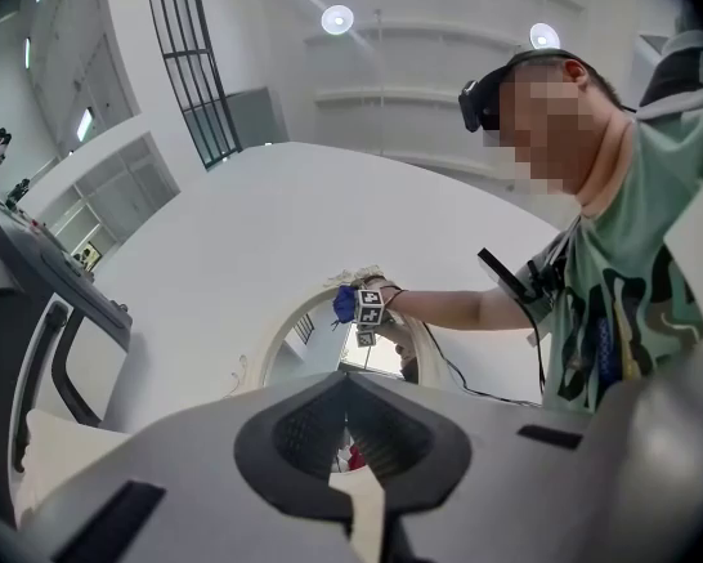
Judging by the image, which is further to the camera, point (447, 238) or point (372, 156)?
point (372, 156)

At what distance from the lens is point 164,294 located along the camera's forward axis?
750mm

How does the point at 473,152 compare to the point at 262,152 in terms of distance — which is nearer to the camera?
the point at 262,152

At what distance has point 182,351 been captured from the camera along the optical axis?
573 mm

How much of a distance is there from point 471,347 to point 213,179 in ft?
8.47

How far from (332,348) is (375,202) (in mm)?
849

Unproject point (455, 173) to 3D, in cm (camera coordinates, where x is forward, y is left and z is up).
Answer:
(399.4, -250.3, 257.0)

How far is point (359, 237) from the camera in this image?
895 millimetres

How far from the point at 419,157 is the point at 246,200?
14.206ft

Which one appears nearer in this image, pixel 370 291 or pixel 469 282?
pixel 370 291

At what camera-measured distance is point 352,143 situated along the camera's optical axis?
4.05 m

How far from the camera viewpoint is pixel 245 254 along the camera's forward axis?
0.87 meters

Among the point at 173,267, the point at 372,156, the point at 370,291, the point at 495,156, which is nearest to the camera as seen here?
the point at 370,291

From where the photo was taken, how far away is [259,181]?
1.46 metres

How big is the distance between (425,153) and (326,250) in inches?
179.82

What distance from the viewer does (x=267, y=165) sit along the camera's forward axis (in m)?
1.71

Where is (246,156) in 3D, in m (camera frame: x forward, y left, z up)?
(2.086, 1.373, 1.654)

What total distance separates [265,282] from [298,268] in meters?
0.15

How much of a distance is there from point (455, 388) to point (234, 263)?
3.305 ft

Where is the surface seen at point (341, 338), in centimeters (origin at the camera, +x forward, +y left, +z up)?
(65.9, 3.3, -19.7)

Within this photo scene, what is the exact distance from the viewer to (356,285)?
0.67 metres

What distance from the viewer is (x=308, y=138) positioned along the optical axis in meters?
3.82

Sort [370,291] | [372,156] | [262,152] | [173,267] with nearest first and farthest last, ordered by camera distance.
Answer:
[370,291]
[173,267]
[372,156]
[262,152]
